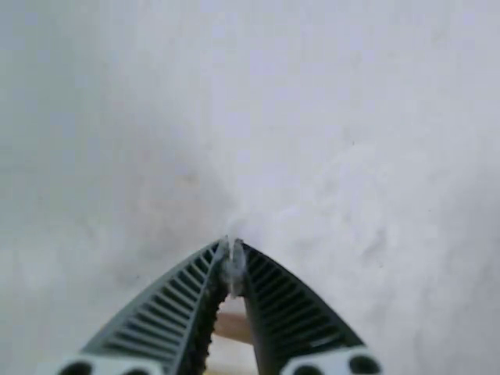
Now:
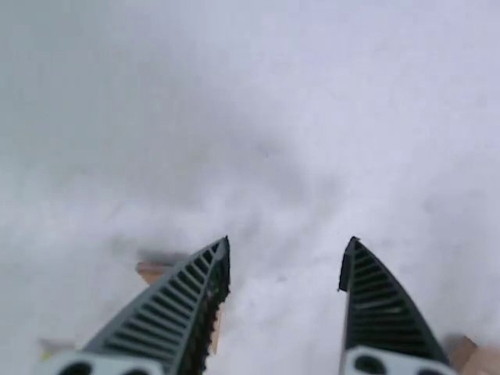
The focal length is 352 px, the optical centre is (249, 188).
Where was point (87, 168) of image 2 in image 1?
[189, 174]
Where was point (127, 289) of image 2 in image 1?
hidden
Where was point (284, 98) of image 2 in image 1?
[358, 86]
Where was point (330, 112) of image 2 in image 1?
[403, 94]
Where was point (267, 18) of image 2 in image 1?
[333, 19]
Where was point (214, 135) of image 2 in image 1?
[298, 129]
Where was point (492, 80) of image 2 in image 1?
out of view
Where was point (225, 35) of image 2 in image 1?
[298, 39]
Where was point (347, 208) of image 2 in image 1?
[434, 183]
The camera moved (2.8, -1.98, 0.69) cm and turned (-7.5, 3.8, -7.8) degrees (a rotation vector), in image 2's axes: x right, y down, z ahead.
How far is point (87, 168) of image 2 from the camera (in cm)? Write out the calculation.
In image 1: (189, 174)
Lens distortion: small
Without the rotation = (189, 174) rotated by (7.5, -3.8, 7.8) degrees = (169, 117)
Disparity in x = 169 - 87 = 82 px
Pixels from centre = 169 - 249 = -80 px
Depth = (focal length * move right - pixels from centre * move ahead) / disparity = (352 * 2.8 - (-80) * 0.69) / 82 = (985.6 - (-55.2)) / 82 = 1040.8 / 82 = 12.7 cm
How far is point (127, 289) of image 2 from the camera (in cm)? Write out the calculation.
In image 1: hidden, so can't triangulate
Depth ≈ 13.8 cm
